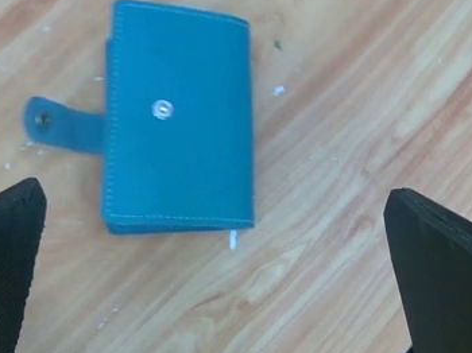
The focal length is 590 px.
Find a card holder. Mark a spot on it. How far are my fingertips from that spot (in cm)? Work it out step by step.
Where the fingertips would meet: at (215, 198), depth ≈ 14.9 cm
Card holder: at (170, 134), depth ≈ 26.9 cm
Ahead = object depth - fingertip depth = 26.9 - 14.9 = 12.0 cm
Right of the fingertips ≈ -2.1 cm
Down from the fingertips ≈ -1.5 cm
Straight-line distance = sqrt(ahead^2 + right^2 + down^2) = sqrt(12.0^2 + (-2.1)^2 + (-1.5)^2) = 12.3 cm
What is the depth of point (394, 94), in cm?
31.6
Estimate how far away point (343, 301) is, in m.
0.292
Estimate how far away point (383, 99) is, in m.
0.315
